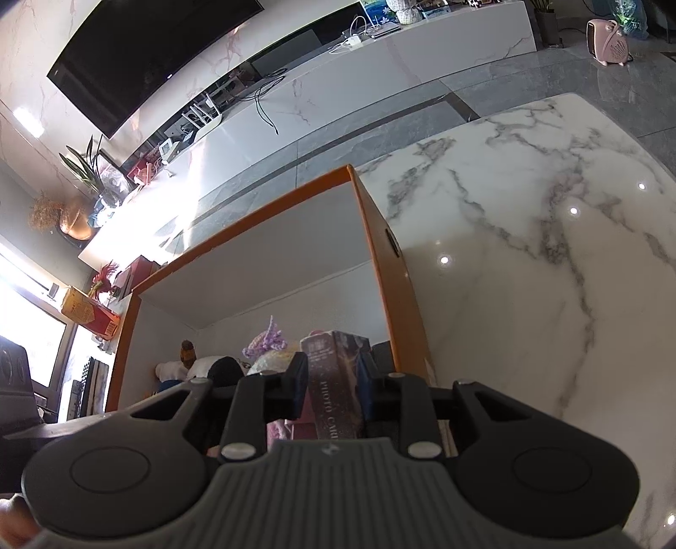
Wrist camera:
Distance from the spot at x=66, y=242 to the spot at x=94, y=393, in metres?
2.323 metres
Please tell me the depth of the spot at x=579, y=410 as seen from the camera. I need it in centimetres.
16.4 centimetres
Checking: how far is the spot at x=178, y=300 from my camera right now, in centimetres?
35.0 centimetres
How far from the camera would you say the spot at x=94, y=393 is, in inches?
19.9 inches
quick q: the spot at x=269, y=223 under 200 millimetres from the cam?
No
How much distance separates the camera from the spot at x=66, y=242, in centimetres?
194.5 centimetres
